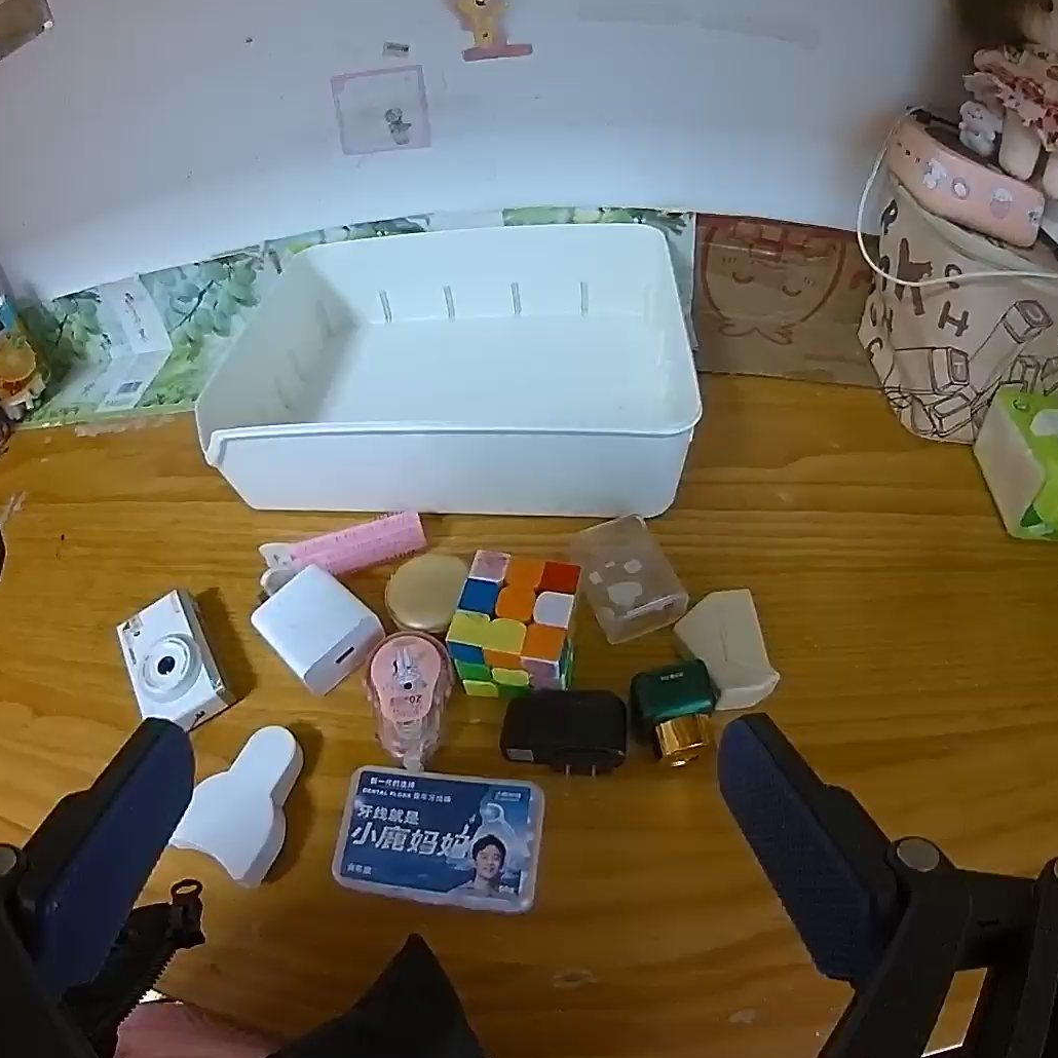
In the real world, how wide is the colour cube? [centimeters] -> about 5.4 centimetres
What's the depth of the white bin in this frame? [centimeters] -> about 48.9 centimetres
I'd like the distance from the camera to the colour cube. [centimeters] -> about 28.6 centimetres
